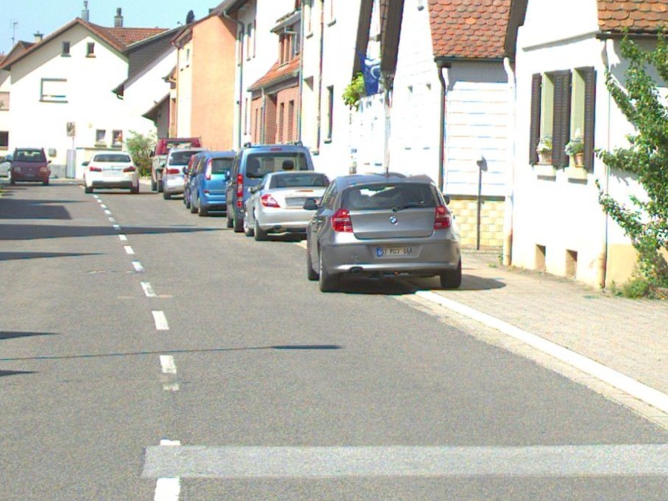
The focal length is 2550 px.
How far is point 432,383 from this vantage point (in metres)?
18.6

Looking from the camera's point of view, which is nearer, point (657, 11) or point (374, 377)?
point (374, 377)

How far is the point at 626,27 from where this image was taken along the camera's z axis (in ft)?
99.9

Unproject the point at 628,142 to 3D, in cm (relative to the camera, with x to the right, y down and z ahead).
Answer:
(359, -130, 3084)

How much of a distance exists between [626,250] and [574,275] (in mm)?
2814

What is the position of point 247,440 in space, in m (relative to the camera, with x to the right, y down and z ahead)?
(-0.50, 1.10, 14.92)

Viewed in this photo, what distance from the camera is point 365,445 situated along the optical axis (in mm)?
14690

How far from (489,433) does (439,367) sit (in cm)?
450

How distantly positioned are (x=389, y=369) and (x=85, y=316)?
6629 mm

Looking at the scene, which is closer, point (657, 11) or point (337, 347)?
point (337, 347)

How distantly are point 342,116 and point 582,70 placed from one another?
1251 inches

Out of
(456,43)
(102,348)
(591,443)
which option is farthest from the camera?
(456,43)

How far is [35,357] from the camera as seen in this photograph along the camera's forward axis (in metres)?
20.6

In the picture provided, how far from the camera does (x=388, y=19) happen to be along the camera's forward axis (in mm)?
57505

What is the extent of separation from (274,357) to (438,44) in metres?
28.2

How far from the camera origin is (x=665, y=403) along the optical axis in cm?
1708

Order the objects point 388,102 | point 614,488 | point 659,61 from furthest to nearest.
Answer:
point 388,102, point 659,61, point 614,488

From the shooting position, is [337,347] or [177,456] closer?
[177,456]

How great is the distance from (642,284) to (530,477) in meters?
17.7

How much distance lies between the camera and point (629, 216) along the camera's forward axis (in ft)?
101

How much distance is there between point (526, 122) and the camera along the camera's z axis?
144ft

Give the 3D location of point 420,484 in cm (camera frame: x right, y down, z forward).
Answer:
(44, 118, 1297)

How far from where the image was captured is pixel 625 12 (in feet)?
101
